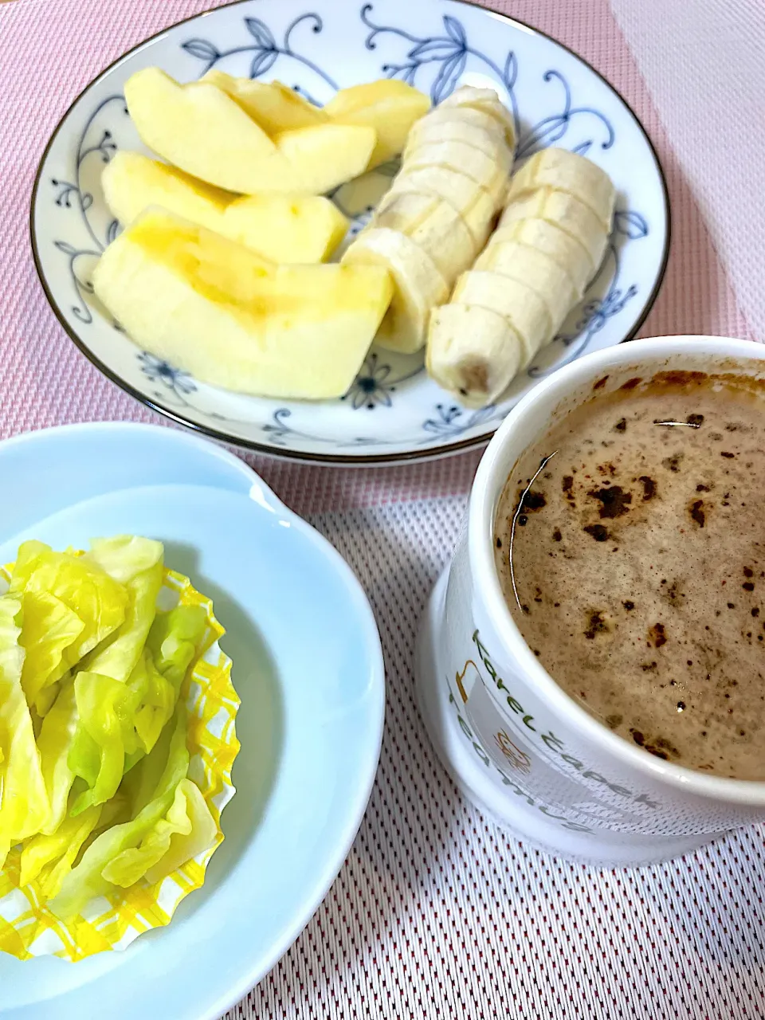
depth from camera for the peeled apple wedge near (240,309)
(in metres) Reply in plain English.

Measured from the camera, the peeled apple wedge near (240,309) is 0.265 meters away.

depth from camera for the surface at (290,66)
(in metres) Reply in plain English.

Measured from the camera, the surface at (290,66) is 0.316 meters away.

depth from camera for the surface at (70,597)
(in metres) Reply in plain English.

Measured from the camera, the surface at (70,597) is 0.219 meters away.

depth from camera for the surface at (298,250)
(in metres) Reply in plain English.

Measured from the camera, the surface at (298,250) is 0.281 meters away.

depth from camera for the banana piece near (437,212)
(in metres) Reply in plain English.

Measured from the camera, the banana piece near (437,212) is 0.277 meters away.

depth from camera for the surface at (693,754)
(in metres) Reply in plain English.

Measured from the camera, the surface at (693,754) is 0.174 meters away.

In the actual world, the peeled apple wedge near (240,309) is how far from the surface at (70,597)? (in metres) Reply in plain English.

The surface at (70,597) lies at a distance from the peeled apple wedge near (240,309) of about 0.086 meters.

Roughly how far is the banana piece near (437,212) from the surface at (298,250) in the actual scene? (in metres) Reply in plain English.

A string stretched from the banana piece near (437,212) to the surface at (298,250) would measure 0.037 meters.

